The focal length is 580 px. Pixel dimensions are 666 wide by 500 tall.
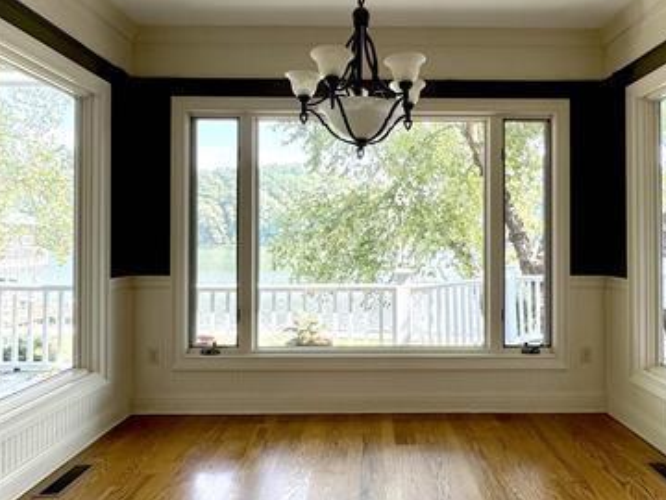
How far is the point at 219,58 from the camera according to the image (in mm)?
4324

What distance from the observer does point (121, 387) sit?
4285mm

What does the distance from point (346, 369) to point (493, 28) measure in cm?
271

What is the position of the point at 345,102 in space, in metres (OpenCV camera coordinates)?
(0.06, -0.63, 2.50)

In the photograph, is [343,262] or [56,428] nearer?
[56,428]

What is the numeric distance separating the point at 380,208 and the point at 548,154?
1331 millimetres

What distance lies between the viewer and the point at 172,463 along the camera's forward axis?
11.2 feet

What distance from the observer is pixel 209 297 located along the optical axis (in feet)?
14.6

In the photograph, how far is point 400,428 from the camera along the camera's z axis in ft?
12.8

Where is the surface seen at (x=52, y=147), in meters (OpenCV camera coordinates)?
(-1.81, -0.67, 3.93)

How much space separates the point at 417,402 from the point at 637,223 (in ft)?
6.50

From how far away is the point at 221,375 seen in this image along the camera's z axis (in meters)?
4.38

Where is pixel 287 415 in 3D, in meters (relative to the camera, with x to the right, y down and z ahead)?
(-0.31, 1.19, 4.27)

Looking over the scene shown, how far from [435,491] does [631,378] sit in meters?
1.77

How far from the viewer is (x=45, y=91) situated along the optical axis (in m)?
3.85

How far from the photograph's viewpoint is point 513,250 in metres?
4.31

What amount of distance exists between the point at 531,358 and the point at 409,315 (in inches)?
38.1

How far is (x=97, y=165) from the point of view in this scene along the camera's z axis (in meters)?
4.00

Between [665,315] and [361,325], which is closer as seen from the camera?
[665,315]

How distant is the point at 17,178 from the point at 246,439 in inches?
85.1

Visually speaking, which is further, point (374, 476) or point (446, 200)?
point (446, 200)
